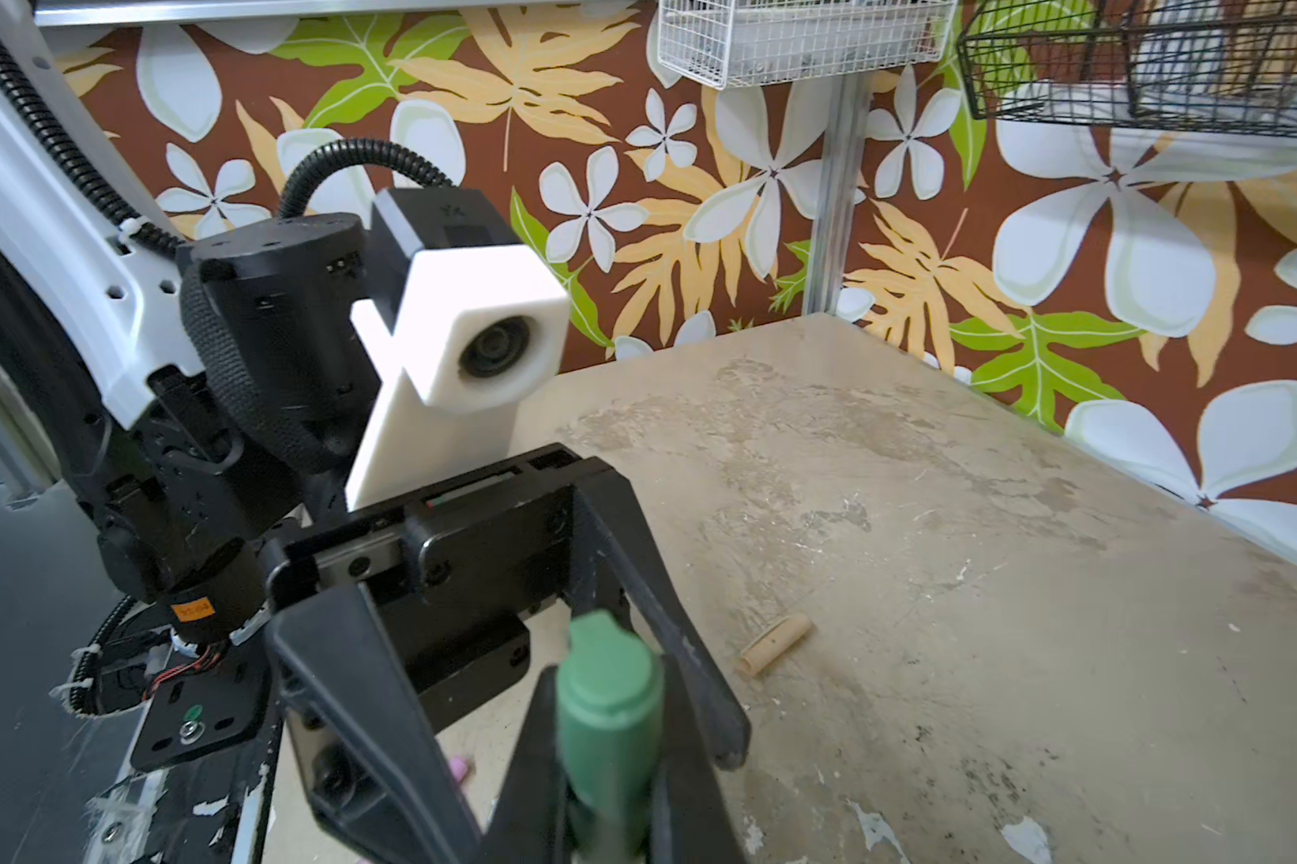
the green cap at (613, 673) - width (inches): 0.5
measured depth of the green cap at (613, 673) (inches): 2.4
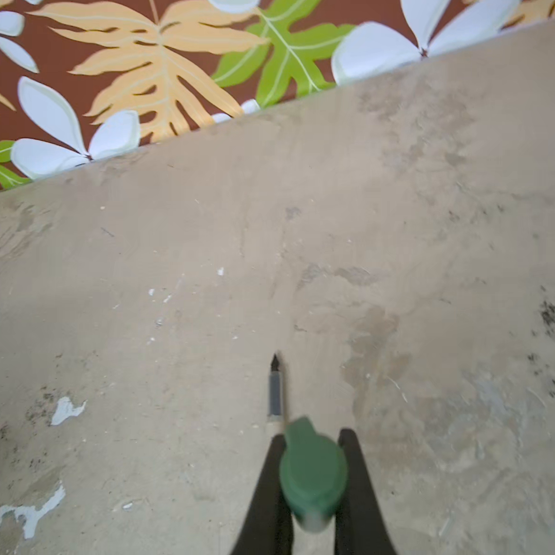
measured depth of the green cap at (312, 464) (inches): 2.6
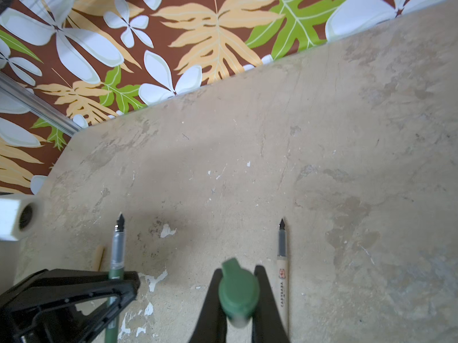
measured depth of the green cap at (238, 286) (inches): 2.6
